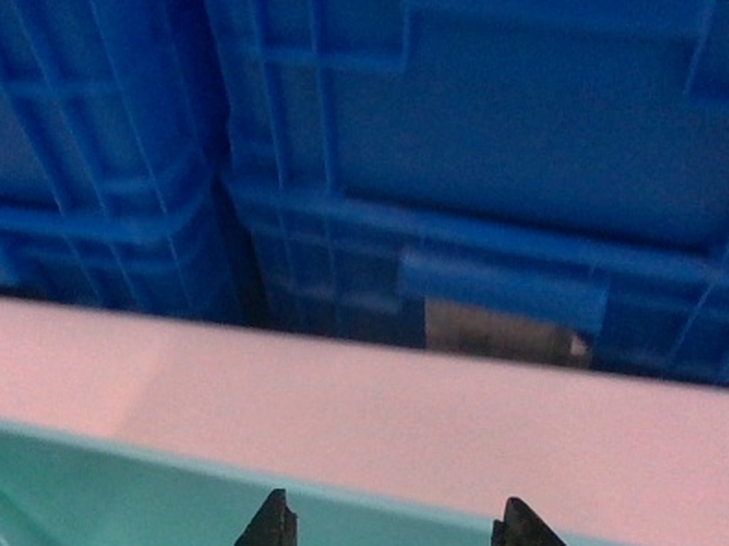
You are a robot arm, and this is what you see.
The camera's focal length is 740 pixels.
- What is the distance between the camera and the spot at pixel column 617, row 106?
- ~301 millimeters.
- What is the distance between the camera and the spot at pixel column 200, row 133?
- ~379 millimeters.
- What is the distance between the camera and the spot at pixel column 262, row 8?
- ~313 millimeters.
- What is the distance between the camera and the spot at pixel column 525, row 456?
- ~333 millimeters.
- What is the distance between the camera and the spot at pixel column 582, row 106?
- ~304 millimeters.
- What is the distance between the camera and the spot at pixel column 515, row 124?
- ~320 millimeters.
